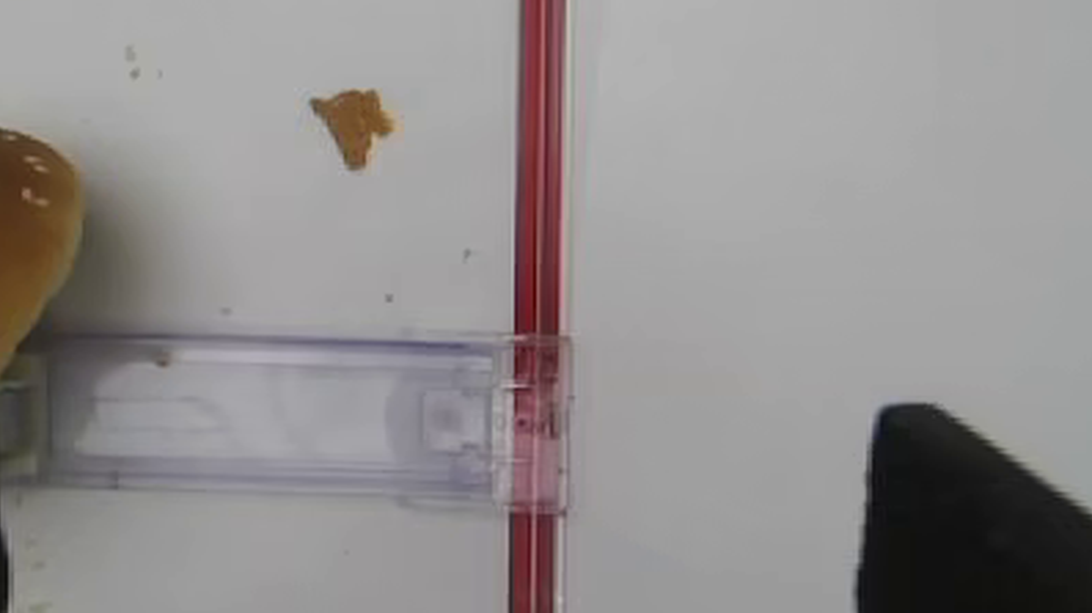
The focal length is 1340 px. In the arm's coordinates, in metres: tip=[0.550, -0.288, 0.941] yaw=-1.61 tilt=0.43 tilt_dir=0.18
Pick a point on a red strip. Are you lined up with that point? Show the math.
Red strip: at (532, 603)
Going straight down, the gripper lands at: (503, 314)
Gap right in the picture ≈ 0.007 m
Gap up in the picture ≈ -0.063 m
Picture right, in the arm's axes = (cos(yaw), sin(yaw)) = (cos(-1.61), sin(-1.61)) = (-0.039, -0.999)
Picture up, in the arm's axes = (-sin(yaw), cos(yaw)) = (0.999, -0.039)
Move = gap right · picture right + gap up · picture up = 0.007 · (-0.039, -0.999) + (-0.063) · (0.999, -0.039) = (-0.063, -0.005) m
Goal = tip + move = (0.550, -0.288) + (-0.063, -0.005) = (0.487, -0.293) m
Length of the move = √((-0.063)² + (-0.005)²) = 0.063 m
Lined up (within 0.02 m)? 0.063 ≥ 0.02, so no
